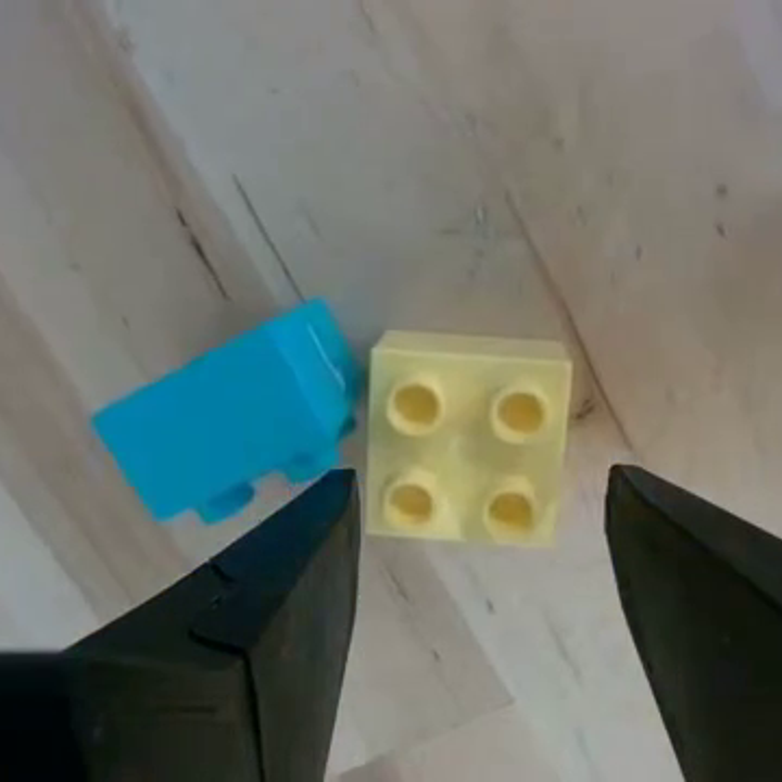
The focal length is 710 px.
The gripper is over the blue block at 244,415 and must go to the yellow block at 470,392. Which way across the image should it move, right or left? right
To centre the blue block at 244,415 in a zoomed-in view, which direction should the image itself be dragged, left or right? right
